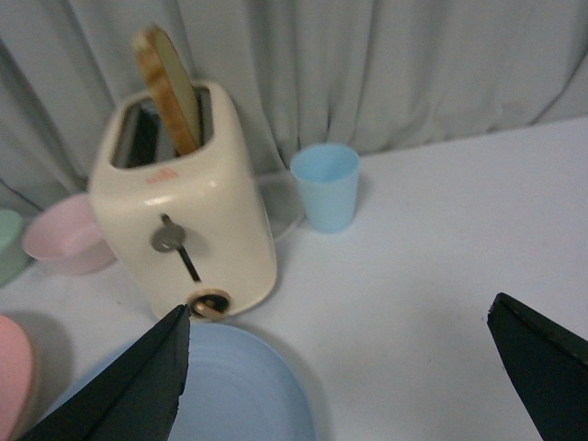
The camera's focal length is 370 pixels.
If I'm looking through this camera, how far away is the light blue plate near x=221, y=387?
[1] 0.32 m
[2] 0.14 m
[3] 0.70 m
1
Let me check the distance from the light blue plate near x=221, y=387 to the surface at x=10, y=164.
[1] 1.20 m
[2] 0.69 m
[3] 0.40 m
3
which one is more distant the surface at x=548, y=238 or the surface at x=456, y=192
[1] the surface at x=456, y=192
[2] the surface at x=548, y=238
1
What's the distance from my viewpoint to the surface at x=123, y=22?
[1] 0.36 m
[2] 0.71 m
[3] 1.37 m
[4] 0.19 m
1
